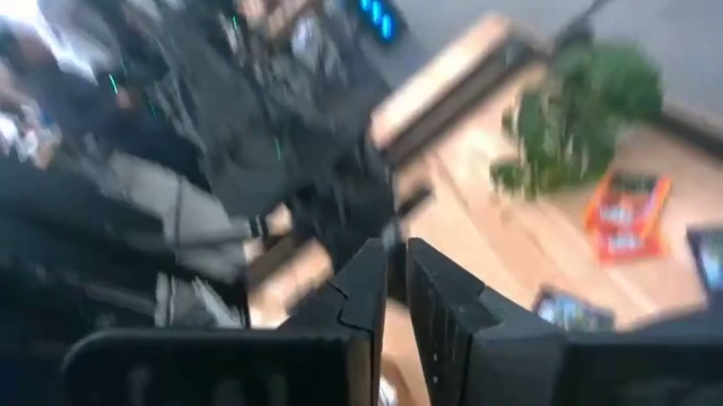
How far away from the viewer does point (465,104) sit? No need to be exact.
642 mm.
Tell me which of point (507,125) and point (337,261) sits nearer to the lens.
Point (337,261) is in front.
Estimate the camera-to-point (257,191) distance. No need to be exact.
Looks like 266 mm.
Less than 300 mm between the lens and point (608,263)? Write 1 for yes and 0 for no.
0
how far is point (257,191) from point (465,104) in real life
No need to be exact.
They're about 488 mm apart.
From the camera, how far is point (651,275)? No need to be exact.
Approximately 370 mm.
